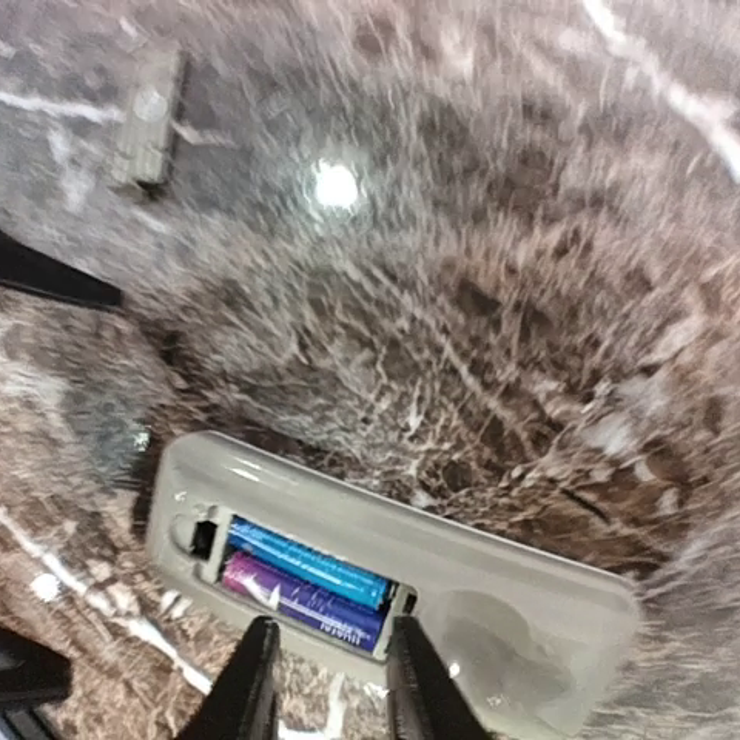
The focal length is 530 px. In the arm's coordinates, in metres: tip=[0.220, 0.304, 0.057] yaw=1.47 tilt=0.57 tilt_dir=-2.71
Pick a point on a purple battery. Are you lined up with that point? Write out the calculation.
Purple battery: pixel (275, 589)
Spot straight below the gripper: (368, 595)
Gap right in the image: about -0.023 m
Gap up in the image: about -0.001 m
Image right, in the arm's axes = (cos(yaw), sin(yaw)) = (cos(1.47), sin(1.47)) = (0.101, 0.995)
Image up, in the arm's axes = (-sin(yaw), cos(yaw)) = (-0.995, 0.101)
Move = gap right * image right + gap up * image up = -0.023 * (0.101, 0.995) + (-0.001) * (-0.995, 0.101) = (-0.001, -0.023) m
New position = tip + move = (0.220, 0.304) + (-0.001, -0.023) = (0.219, 0.281) m
Distance to move = sqrt((-0.001)^2 + (-0.023)^2) = 0.023 m
Lined up (within 0.02 m)? 0.023 >= 0.02, so no
